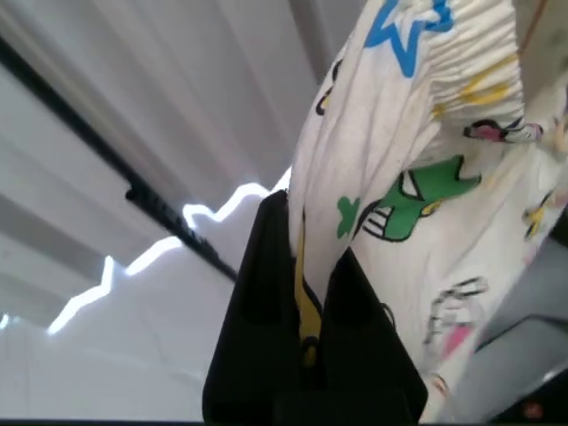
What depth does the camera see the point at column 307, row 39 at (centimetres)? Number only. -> 101.3
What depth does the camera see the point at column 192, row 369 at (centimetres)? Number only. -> 110.4
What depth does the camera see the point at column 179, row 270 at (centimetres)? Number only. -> 124.9
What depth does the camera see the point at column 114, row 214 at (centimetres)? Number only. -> 113.7
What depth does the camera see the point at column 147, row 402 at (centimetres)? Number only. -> 108.9
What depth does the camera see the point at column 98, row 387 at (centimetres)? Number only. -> 113.8
